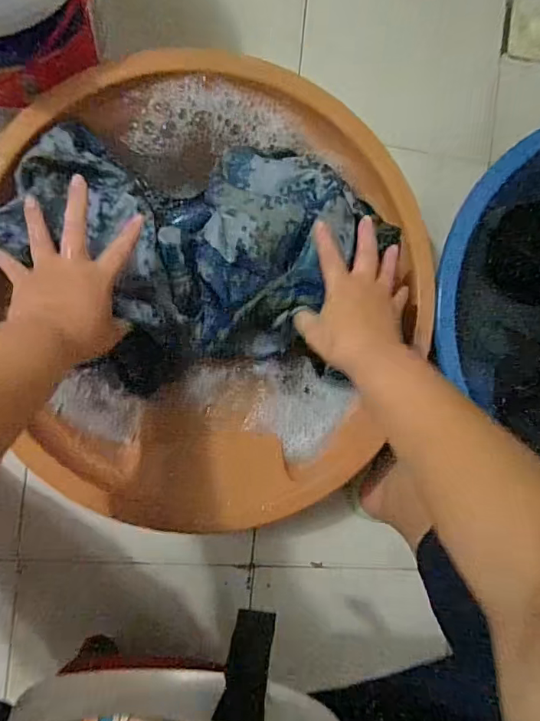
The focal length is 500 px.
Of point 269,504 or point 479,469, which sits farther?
point 269,504

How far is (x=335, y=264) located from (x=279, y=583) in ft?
1.51

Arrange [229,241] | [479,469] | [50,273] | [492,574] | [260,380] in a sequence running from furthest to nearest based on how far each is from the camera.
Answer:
[260,380], [229,241], [50,273], [479,469], [492,574]

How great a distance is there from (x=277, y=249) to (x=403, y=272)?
156 mm

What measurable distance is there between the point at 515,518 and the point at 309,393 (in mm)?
320

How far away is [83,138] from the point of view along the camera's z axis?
0.50 m

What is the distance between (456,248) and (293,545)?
44.5 centimetres

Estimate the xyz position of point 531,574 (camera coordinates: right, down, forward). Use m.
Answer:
(0.135, 0.110, 0.263)

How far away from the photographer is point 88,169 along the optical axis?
49.4cm

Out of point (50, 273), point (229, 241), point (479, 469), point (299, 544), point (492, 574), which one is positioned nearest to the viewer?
point (492, 574)

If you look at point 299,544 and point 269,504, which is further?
point 299,544

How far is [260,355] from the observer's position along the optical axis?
0.56 m

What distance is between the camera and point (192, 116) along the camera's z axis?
53.3 cm

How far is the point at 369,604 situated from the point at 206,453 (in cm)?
35.7

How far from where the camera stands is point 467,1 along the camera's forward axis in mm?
755

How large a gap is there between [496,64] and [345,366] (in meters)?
0.63

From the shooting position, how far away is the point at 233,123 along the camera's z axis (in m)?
0.55

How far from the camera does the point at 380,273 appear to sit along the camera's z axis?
485 mm

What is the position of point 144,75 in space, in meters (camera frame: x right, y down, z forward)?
(-0.130, -0.293, 0.511)

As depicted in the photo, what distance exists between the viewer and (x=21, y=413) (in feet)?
1.04

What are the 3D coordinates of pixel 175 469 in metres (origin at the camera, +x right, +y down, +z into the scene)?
(-0.104, 0.120, 0.549)

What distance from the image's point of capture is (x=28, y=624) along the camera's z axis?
646mm

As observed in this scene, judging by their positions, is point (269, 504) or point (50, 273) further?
point (269, 504)
